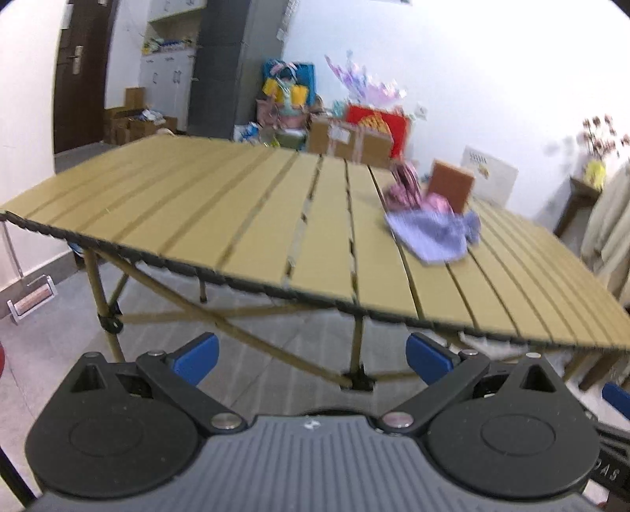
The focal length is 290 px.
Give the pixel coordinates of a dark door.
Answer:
[81, 75]

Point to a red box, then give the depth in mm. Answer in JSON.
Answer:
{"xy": [378, 124], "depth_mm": 1643}

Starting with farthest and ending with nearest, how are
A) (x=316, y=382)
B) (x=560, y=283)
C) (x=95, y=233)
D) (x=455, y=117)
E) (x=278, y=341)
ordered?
(x=455, y=117)
(x=278, y=341)
(x=316, y=382)
(x=560, y=283)
(x=95, y=233)

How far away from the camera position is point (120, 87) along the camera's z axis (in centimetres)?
231.4

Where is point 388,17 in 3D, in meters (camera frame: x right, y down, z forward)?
(0.566, -1.864, 1.598)

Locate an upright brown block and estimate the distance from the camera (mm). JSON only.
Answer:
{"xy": [452, 188], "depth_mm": 411}

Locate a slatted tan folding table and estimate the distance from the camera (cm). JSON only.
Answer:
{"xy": [244, 221], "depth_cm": 33.1}

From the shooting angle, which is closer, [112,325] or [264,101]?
[112,325]

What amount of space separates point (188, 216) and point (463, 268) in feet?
1.120

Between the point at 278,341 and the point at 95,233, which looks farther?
the point at 278,341

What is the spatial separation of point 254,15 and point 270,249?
222.4 centimetres

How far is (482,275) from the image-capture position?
33.2 cm

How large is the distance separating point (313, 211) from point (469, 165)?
1959mm

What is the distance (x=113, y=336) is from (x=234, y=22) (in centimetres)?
225.0

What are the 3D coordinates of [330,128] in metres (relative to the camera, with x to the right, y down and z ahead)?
(0.098, -0.796, 1.615)

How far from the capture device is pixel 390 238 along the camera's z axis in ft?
1.201

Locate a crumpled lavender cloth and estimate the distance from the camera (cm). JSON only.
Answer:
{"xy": [435, 234], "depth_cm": 37.7}

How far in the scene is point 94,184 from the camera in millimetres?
355

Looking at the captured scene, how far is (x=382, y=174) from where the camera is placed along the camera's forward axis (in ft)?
2.205

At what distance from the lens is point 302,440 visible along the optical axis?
54 millimetres

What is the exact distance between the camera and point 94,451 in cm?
3.8

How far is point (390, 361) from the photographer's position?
84.1cm
